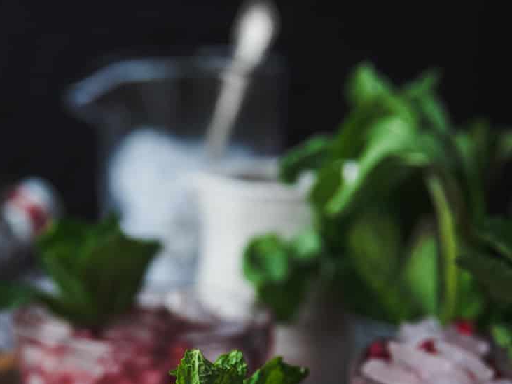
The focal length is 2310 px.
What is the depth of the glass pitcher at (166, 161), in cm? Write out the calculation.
Opposite edges: (176, 56), (176, 293)
Actual size ~ 10.9 cm
Size in pixels = 293 - 56 = 237 px
Depth = focal length * actual size / size in pixels = 2310 * 10.9 / 237 = 106.2 cm
